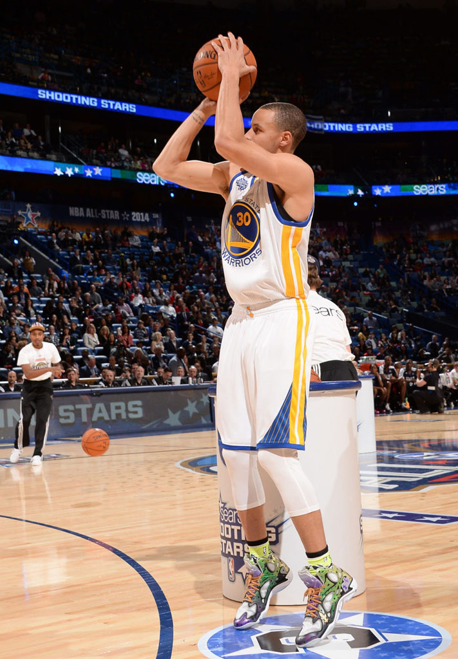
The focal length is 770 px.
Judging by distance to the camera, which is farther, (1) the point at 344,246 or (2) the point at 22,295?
(1) the point at 344,246

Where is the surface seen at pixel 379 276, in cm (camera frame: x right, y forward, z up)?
(622, 3212, 220)

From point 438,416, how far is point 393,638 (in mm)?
14878

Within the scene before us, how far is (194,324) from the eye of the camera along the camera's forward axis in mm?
21578

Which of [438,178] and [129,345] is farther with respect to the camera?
[438,178]

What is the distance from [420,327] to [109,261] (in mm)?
12761

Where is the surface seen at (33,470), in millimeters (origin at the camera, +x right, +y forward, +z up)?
(-2480, 9812, -1782)

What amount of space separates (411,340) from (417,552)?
24200 millimetres

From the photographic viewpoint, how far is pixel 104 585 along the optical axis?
407cm

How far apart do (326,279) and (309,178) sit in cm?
2808

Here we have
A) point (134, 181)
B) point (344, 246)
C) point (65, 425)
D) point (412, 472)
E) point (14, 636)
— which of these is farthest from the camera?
point (344, 246)

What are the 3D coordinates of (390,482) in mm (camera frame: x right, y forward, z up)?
(1572, 7535, -1494)

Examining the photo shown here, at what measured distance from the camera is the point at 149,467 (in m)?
9.77

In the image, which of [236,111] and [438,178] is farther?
[438,178]

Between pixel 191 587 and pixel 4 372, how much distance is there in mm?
13029

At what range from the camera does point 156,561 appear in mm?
4605

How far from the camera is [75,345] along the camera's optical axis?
59.9 feet

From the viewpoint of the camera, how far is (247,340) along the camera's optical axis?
3365mm

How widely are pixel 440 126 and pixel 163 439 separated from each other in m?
26.8

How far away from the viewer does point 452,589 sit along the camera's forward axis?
3.69 metres

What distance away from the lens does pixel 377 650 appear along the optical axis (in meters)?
2.88

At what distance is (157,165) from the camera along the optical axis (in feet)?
12.5

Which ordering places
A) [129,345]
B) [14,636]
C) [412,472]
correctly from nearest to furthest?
[14,636] → [412,472] → [129,345]
